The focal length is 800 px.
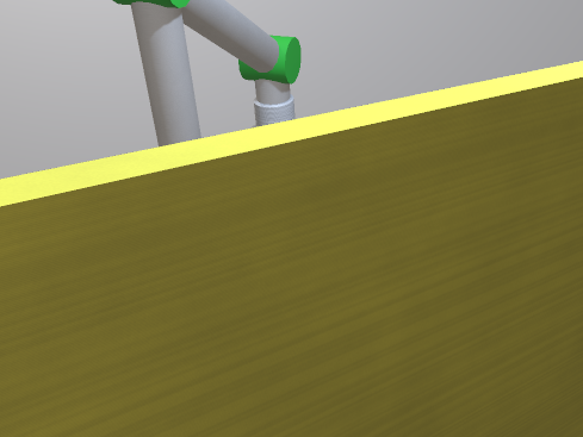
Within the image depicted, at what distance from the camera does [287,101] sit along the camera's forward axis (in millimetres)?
1379

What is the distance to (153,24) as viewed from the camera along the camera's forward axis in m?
0.965

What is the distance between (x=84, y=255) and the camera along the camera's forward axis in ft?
0.709

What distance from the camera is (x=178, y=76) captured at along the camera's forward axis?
1011 mm

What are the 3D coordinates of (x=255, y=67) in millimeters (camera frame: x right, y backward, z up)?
(-58, -1300, 244)

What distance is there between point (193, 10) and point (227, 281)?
2.742 ft

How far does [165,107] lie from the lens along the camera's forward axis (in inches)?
40.57

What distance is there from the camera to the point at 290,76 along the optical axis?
4.416 feet

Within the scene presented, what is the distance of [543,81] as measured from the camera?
336 mm

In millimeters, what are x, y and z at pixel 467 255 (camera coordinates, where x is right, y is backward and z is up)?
(73, -332, -15)

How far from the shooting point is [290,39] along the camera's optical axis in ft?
4.346

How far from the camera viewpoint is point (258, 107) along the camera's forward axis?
1.383 meters

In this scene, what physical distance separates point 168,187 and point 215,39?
3.111 feet

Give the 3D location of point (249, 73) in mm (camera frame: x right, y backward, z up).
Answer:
(-70, -1349, 243)

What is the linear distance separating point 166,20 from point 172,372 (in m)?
0.781
